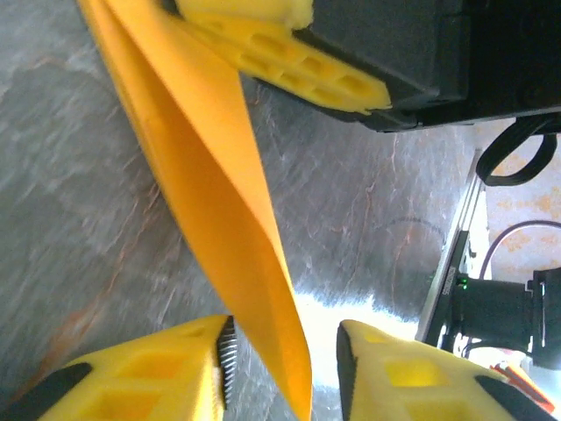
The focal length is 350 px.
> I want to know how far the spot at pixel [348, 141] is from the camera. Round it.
roughly 18 cm
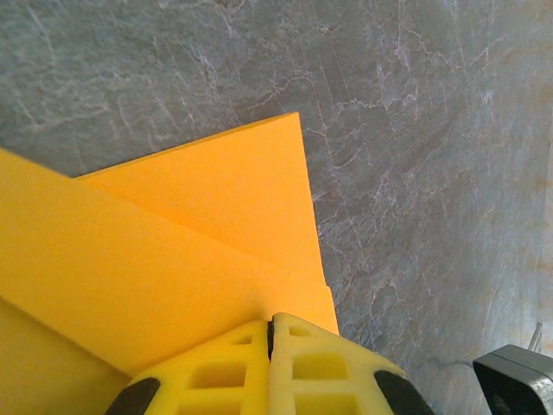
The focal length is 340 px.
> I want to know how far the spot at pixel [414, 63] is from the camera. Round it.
roughly 15 cm
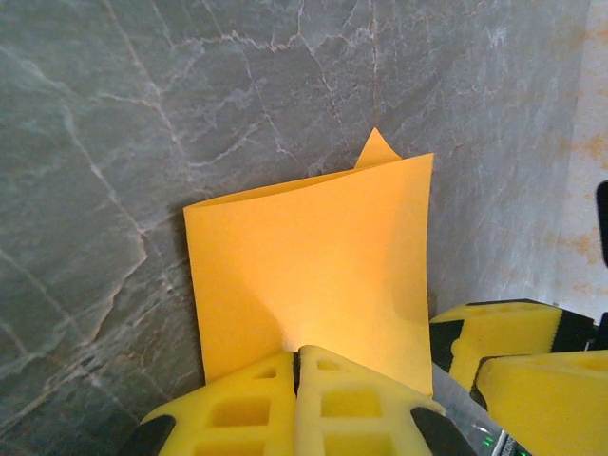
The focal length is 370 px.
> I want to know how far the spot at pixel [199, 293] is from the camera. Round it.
roughly 7 cm
